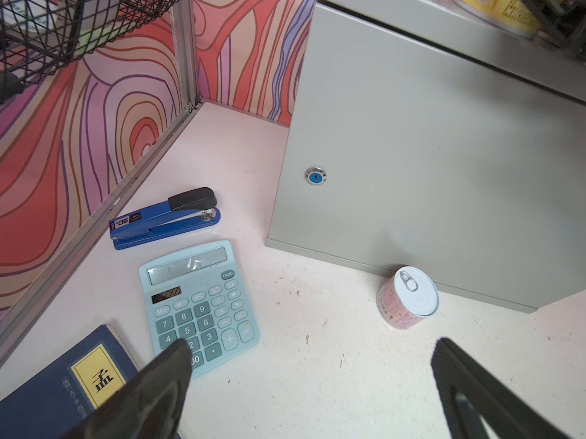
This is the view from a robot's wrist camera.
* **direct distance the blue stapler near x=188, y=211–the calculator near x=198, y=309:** 0.140 metres
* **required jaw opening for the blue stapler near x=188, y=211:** 0.053 metres
